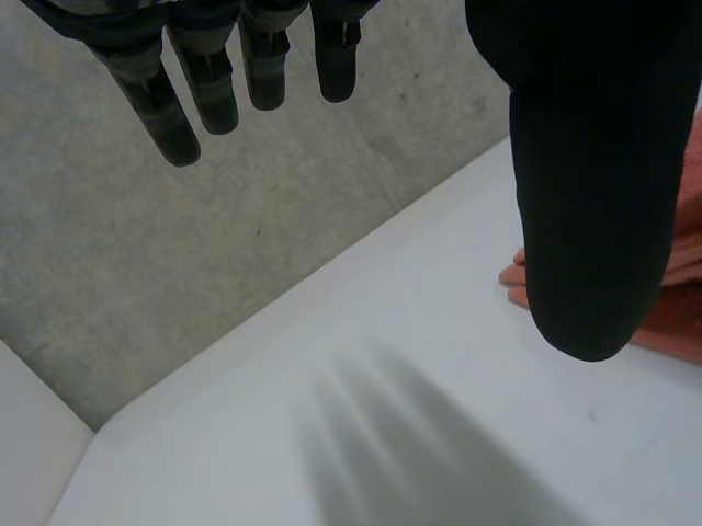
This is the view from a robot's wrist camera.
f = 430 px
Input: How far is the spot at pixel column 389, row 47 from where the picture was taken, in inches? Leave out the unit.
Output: 26
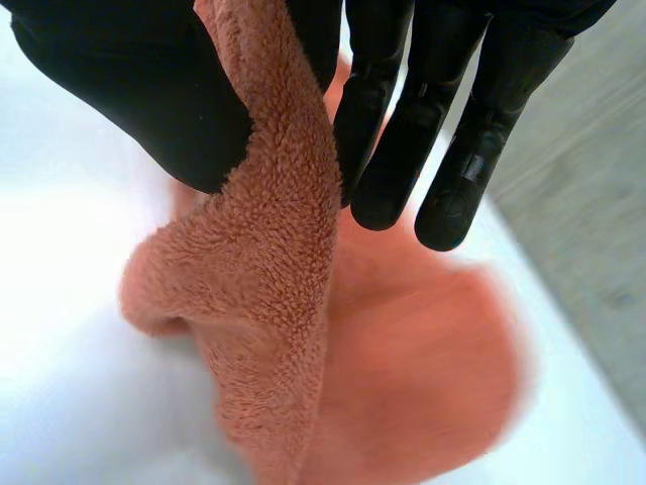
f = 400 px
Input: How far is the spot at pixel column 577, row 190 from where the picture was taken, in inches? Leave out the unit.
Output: 21
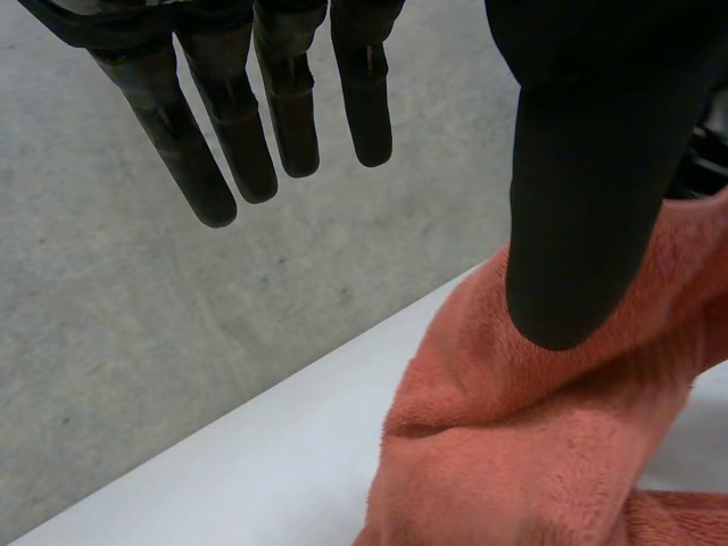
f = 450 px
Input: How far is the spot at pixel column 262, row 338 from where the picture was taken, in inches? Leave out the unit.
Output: 27
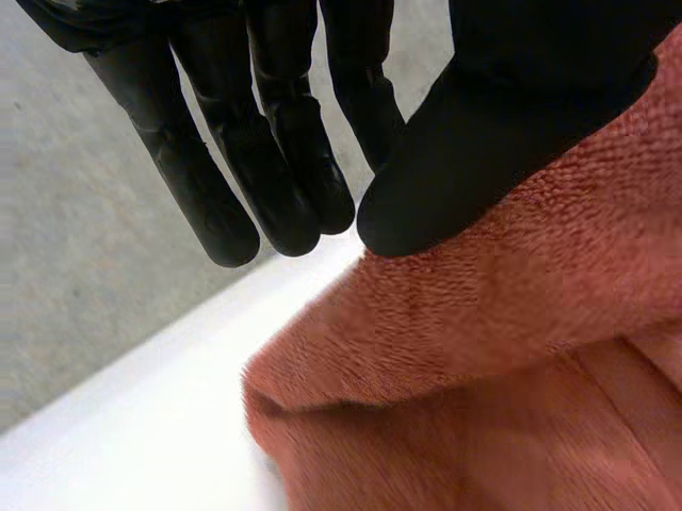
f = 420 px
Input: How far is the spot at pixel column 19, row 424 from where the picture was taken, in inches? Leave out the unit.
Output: 20
